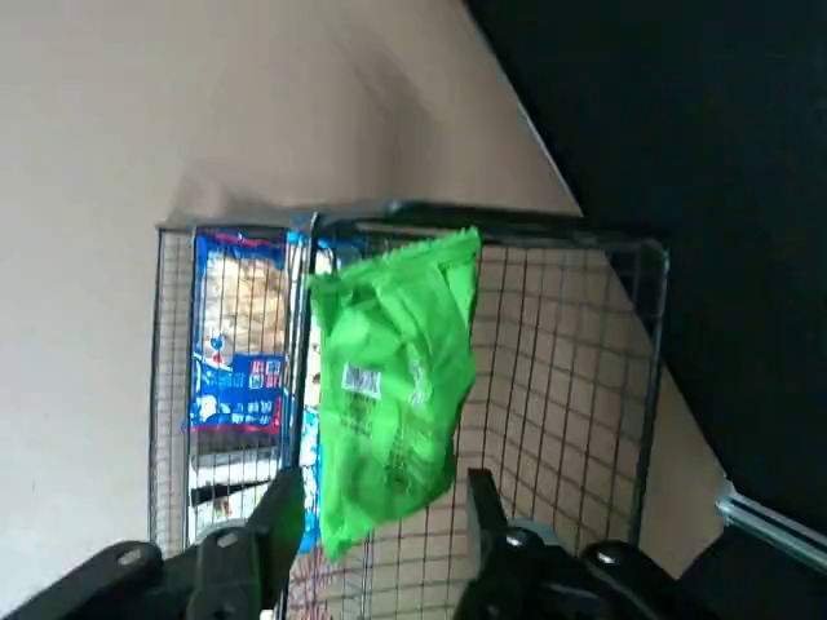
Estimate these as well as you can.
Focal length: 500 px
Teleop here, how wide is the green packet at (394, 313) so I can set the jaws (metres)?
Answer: 0.049 m
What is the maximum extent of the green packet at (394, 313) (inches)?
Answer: 3.5 in
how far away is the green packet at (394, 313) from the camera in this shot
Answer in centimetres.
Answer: 15.4 cm
